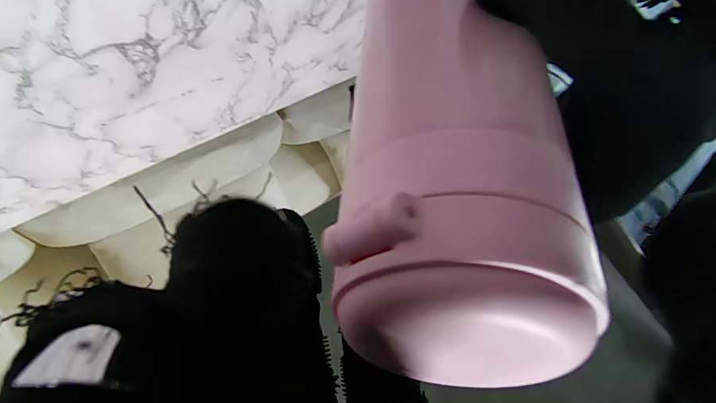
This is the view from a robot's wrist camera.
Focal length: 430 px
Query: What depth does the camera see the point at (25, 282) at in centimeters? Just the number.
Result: 48.0
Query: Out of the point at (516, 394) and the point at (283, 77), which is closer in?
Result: point at (283, 77)
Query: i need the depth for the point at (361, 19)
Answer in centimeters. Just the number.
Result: 48.6
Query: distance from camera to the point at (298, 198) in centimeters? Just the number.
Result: 76.0
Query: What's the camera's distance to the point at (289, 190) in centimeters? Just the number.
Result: 75.4
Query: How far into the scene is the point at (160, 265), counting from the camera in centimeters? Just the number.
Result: 58.6
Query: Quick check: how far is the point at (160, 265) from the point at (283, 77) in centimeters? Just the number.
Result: 31.9
